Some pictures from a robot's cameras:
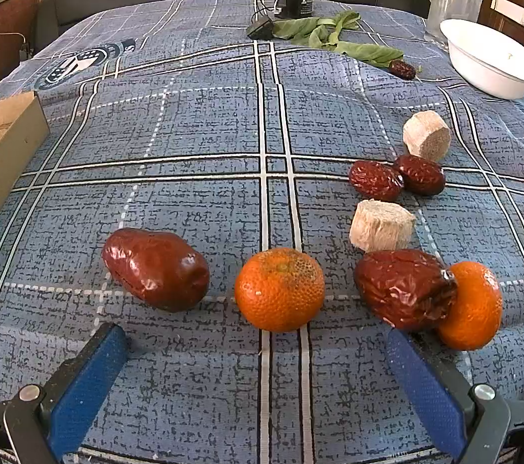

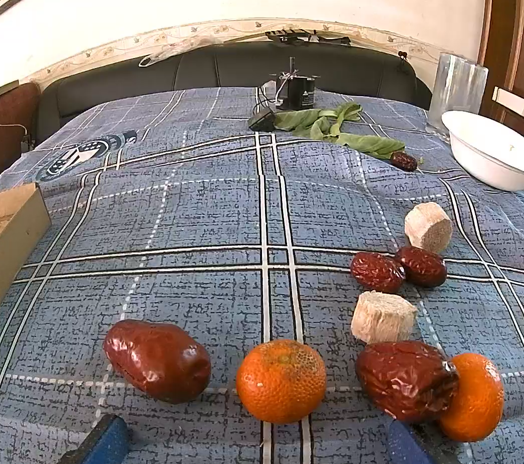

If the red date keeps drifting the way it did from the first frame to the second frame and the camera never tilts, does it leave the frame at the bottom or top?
bottom

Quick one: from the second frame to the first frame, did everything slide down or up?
up

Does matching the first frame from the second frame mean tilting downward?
yes

